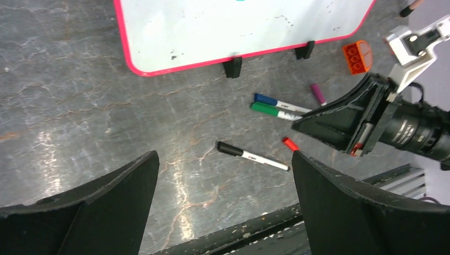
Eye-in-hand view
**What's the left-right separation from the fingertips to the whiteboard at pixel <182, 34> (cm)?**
4.9 to the left

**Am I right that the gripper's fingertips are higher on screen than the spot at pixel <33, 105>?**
no

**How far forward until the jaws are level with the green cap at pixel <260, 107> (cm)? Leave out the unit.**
17.2

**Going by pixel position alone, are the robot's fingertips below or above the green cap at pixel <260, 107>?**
below

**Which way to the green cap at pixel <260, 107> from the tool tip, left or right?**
right

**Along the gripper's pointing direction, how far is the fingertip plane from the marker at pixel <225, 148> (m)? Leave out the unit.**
0.108

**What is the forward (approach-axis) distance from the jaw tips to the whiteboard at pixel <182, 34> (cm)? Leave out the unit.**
16.2

